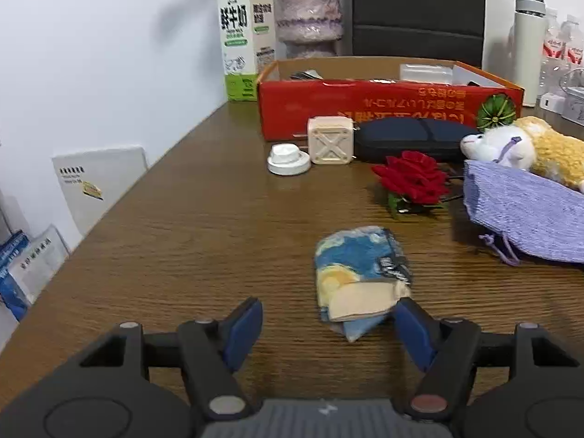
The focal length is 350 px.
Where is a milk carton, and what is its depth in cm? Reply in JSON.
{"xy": [244, 38], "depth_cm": 50.7}
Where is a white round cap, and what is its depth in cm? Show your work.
Location: (289, 158)
Edge pixels: (266, 159), (310, 159)
Span in pixels = 310 - 266 = 44 px
Real span ≈ 4.1 cm
Distance from the camera = focal length * real span / span in pixels = 350 * 4.1 / 44 = 32.6 cm
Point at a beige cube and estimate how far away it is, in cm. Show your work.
Location: (331, 140)
Edge pixels: (330, 116), (330, 164)
Span in pixels = 164 - 116 = 48 px
Real span ≈ 4.8 cm
Distance from the camera = focal length * real span / span in pixels = 350 * 4.8 / 48 = 35.0 cm
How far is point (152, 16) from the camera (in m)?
0.653
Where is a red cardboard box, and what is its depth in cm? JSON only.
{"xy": [380, 107], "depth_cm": 37.0}
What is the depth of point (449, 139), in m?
0.326
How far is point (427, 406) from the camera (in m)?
0.058
